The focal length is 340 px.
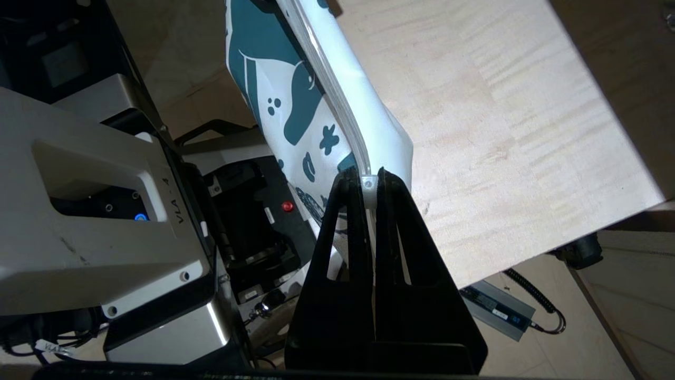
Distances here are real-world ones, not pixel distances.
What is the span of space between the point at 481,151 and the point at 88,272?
0.325m

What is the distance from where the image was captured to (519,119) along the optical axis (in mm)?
283

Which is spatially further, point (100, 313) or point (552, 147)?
point (100, 313)

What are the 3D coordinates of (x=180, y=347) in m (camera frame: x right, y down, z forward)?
(-0.186, 0.183, 0.389)

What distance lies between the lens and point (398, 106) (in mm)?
297

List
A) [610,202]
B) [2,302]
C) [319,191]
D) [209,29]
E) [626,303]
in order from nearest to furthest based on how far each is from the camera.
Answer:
[319,191] → [2,302] → [610,202] → [626,303] → [209,29]

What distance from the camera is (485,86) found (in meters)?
0.289

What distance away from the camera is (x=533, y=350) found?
1069mm

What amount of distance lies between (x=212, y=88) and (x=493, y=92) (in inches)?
45.04

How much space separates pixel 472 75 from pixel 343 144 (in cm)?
20.5

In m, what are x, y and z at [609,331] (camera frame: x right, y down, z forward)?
(0.803, 0.425, 1.006)

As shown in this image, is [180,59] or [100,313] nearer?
[100,313]

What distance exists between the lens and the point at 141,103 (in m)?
0.447

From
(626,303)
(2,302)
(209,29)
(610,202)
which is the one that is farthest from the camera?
(209,29)

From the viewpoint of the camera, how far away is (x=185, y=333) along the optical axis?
1.279 ft

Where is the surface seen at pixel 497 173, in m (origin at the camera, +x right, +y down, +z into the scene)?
(0.130, -0.013, 0.281)

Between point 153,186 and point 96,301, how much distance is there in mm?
135

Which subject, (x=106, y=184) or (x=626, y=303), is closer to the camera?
(x=106, y=184)

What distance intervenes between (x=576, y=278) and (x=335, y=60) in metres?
1.217

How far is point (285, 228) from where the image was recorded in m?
0.855

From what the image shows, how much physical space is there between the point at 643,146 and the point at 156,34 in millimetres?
1499

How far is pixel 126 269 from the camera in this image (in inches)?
11.64

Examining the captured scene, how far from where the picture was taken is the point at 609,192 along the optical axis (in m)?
0.270
